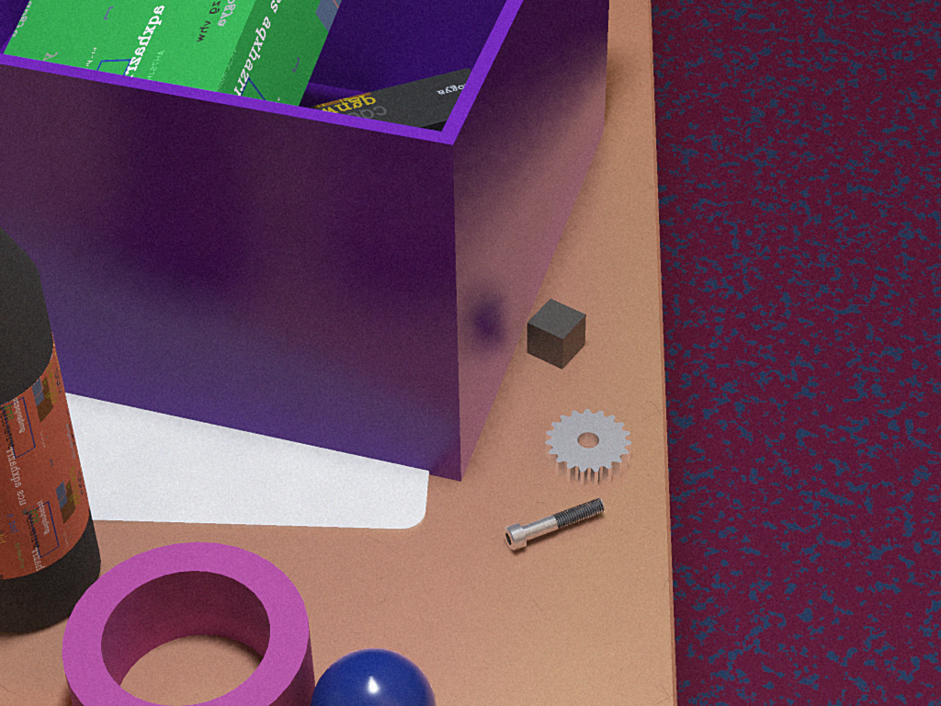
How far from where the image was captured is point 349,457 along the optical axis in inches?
41.74

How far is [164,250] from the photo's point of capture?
997 millimetres

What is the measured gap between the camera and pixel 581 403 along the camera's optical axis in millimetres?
1090

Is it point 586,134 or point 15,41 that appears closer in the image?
point 15,41

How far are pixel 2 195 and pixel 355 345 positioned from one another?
0.616ft

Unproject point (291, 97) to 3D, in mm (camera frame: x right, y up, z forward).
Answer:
(-92, 132, 1058)

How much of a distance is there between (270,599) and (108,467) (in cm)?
16.3

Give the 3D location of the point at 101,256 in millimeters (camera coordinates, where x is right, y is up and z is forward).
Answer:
(-182, 48, 1013)

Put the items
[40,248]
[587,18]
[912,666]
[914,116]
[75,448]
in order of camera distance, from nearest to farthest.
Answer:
[75,448] < [40,248] < [587,18] < [912,666] < [914,116]

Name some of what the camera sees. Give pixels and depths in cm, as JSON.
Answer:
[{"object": "block", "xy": [556, 334], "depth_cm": 109.4}]

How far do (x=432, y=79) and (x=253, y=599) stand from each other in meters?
0.34

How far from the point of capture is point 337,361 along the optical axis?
1.02m

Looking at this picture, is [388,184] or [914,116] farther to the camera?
[914,116]

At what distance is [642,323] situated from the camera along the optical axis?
1133 mm

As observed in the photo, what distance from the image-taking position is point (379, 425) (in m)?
1.04

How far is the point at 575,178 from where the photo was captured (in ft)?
3.92

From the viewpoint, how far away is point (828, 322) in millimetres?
2218

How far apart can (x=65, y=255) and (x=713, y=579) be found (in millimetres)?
1074
